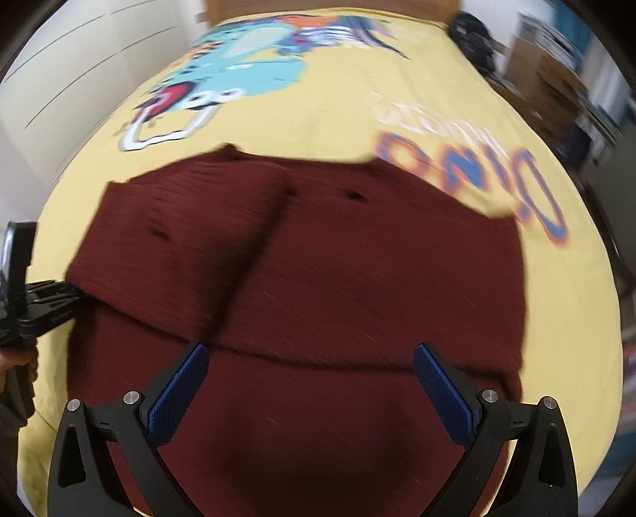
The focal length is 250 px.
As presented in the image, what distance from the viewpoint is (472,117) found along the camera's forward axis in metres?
0.367

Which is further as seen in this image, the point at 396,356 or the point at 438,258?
the point at 438,258

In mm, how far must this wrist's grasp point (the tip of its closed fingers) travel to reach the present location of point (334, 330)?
52

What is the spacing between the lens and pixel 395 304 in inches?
7.25

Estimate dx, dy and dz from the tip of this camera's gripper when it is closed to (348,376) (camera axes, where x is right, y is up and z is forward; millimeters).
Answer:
(25, -41, 43)

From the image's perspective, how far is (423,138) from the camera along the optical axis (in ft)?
0.992

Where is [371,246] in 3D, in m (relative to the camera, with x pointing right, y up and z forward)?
(0.049, 0.023, 0.206)

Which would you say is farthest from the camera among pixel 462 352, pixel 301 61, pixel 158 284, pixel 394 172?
pixel 301 61

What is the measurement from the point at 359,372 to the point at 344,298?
58 mm

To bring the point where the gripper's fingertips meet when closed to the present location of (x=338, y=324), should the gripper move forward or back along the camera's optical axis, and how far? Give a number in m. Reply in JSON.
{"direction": "forward", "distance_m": 0.051}

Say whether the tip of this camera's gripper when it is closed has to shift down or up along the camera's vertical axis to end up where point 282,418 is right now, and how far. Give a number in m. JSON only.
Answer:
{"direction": "down", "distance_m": 0.073}

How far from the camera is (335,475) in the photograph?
13.9 centimetres

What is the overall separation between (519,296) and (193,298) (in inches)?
11.44

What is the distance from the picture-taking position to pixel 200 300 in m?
0.182

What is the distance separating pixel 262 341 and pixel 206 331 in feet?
0.155

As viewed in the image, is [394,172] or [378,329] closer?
[378,329]

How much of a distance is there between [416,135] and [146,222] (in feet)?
1.245

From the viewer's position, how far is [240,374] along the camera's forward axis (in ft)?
0.571

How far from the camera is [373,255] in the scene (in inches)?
7.96

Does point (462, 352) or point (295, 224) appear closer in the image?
point (462, 352)

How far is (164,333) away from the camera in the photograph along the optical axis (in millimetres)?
183

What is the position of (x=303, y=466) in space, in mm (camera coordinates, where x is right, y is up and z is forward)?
(-8, -146, 143)

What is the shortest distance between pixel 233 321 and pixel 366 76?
1.875 ft

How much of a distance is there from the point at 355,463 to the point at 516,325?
0.180 meters

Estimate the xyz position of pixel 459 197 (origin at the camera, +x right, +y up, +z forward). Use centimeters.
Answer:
(17.5, 9.1, 24.8)

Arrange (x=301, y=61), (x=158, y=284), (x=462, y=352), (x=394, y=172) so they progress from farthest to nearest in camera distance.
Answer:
(x=301, y=61) > (x=394, y=172) > (x=158, y=284) > (x=462, y=352)

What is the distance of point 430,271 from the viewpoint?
0.639 ft
